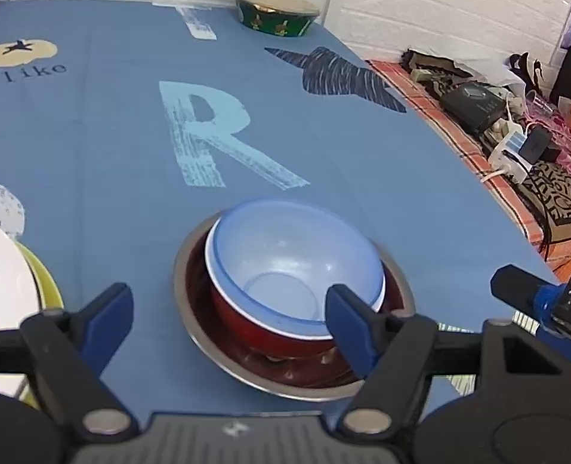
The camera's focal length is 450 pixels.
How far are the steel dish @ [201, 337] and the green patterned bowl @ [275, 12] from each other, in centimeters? 64.1 centimeters.
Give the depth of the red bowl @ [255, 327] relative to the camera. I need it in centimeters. 22.6 centimeters.
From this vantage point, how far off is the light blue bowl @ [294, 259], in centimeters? 30.0 centimeters.
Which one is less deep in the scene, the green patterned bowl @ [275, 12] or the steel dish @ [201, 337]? The steel dish.
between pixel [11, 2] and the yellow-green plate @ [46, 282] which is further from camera Pixel [11, 2].
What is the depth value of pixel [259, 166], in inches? 16.4 inches.
